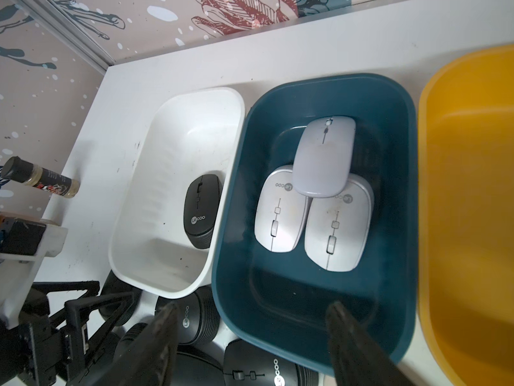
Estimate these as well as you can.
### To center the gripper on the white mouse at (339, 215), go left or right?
My answer: right.

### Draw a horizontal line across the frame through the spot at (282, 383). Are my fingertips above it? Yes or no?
Yes.

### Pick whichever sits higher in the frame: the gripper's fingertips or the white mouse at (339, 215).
In the frame, the white mouse at (339, 215) appears higher than the gripper's fingertips.

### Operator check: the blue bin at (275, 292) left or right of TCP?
Right for the blue bin at (275, 292).

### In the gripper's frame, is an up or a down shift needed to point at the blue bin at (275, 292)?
To aim directly at the blue bin at (275, 292), the end effector must shift, in its own frame, down.

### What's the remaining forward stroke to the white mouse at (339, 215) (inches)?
About 4.7 in.

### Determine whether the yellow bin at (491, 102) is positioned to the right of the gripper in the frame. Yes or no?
yes

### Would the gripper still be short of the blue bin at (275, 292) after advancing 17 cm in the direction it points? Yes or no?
no

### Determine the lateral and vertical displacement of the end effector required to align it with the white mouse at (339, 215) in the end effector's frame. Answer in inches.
Move 3.3 in to the right and 1.1 in down.

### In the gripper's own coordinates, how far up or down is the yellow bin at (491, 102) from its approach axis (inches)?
The TCP, moving up or down in the gripper's own frame to center on the yellow bin at (491, 102), needs to go 2.6 in up.

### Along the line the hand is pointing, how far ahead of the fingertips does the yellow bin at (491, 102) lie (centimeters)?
The yellow bin at (491, 102) is 16.1 cm ahead.

